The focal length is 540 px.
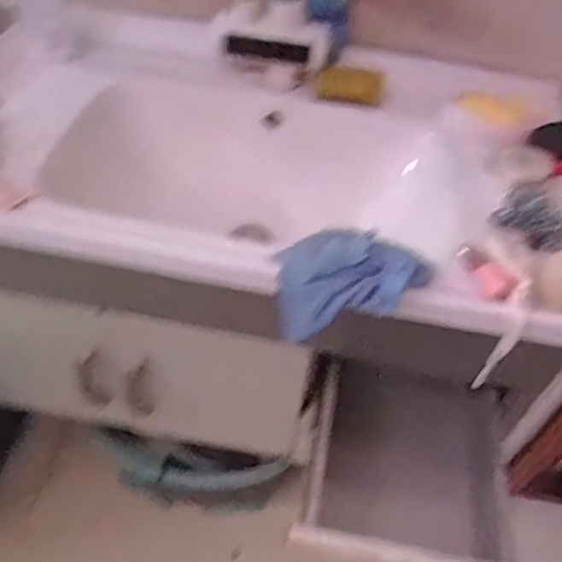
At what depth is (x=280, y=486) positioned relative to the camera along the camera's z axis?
0.993 m

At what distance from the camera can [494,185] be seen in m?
0.632

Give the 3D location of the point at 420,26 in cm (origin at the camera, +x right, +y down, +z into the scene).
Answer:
(19.2, -34.9, 73.9)

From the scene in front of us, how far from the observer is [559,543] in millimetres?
1069

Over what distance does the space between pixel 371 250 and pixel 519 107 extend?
39.0 cm

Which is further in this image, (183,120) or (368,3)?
(183,120)

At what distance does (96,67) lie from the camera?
74.0 cm

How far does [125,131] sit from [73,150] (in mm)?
83

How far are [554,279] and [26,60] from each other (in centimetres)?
67.6

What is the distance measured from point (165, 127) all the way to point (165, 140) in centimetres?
1.8

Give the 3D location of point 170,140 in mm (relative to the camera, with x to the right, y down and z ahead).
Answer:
(-158, -201, 770)

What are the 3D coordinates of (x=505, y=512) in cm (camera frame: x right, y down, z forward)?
(45.9, 47.3, 110.4)

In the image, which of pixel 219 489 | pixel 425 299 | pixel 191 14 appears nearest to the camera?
pixel 425 299

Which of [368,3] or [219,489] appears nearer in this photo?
[368,3]

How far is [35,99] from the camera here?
69.3 centimetres

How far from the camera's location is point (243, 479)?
3.178ft

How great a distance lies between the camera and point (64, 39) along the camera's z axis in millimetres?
719

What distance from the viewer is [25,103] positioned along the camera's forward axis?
683 mm

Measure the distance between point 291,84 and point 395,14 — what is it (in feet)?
0.530

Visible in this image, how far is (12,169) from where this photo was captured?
0.660 m

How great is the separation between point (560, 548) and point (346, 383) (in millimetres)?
656

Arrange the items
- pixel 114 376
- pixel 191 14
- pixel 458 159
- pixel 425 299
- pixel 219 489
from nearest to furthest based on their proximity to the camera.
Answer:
pixel 425 299, pixel 458 159, pixel 114 376, pixel 191 14, pixel 219 489

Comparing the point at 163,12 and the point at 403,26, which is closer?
the point at 403,26
